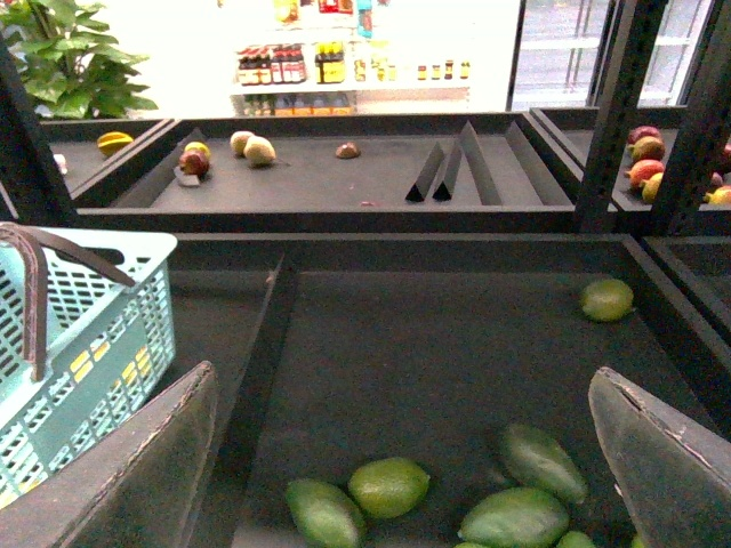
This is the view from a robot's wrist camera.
Prompt: How far is the small yellow-green fruit at <605, 299> from me, looking through this camera?
a: 71.6 cm
b: 100.4 cm
Response: a

Prompt: Could you work out the distance between the small yellow-green fruit at <605, 299> and point <13, 107>?
a: 69.2 cm
b: 104.0 cm
Response: b

Prompt: Give me the depth of point <668, 361>.
a: 128.5 cm
b: 65.9 cm
c: 33.8 cm
Response: b

Prompt: How far back from the lens is point <275, 355>?
a: 133.5 cm
b: 67.7 cm
c: 519.0 cm
d: 263.3 cm
Response: b

